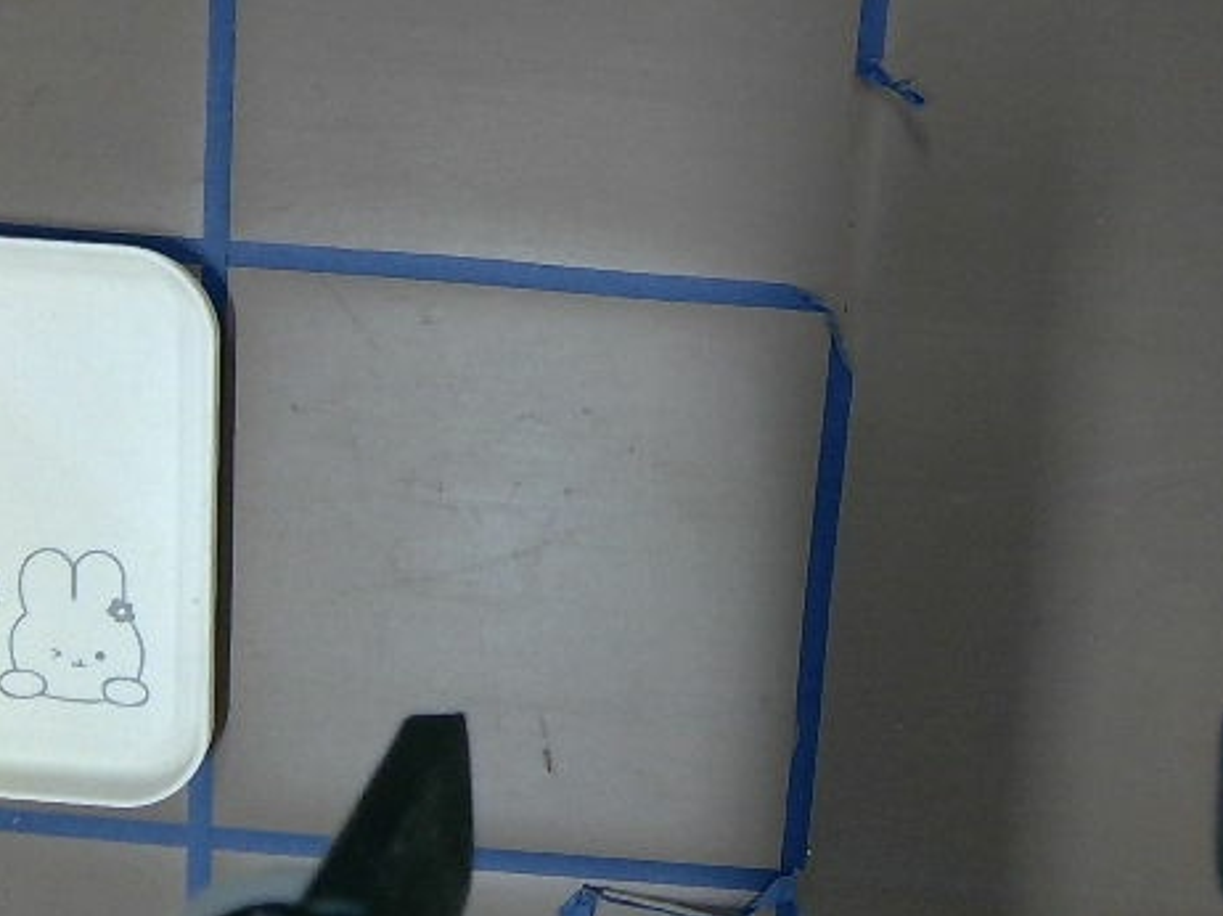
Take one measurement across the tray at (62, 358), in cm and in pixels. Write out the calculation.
Actual span ≈ 22.3 cm
Edge pixels: (62, 244), (62, 800)
Span in pixels = 800 - 244 = 556 px
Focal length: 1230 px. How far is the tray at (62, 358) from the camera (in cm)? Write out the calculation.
Depth = focal length × actual span / span in pixels = 1230 × 22.3 / 556 = 49.3 cm
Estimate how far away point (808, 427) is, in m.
0.474
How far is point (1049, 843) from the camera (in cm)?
49.6
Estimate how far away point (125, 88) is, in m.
0.456
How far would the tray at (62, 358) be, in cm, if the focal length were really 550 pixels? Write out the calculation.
Depth = focal length × actual span / span in pixels = 550 × 22.3 / 556 = 22.1 cm
